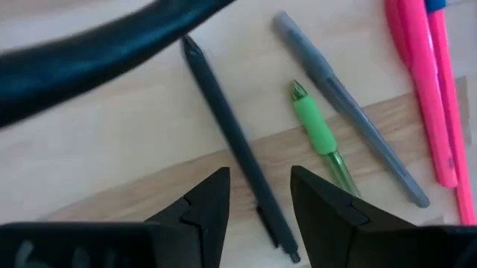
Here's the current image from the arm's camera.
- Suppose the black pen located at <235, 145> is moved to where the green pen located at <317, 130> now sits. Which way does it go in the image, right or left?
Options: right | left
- right
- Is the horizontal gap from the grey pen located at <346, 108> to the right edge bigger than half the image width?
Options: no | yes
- no
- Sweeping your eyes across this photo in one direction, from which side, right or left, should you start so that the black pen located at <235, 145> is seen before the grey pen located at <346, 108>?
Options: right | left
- left
